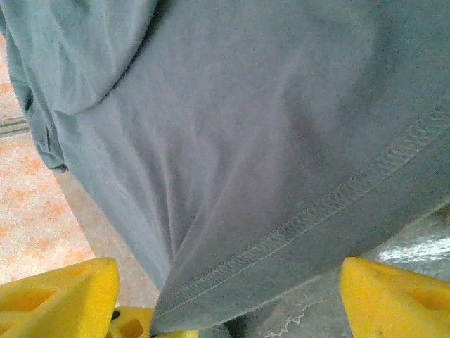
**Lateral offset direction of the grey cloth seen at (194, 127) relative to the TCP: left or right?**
left

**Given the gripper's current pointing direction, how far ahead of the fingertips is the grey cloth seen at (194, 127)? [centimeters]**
approximately 10.5 centimeters

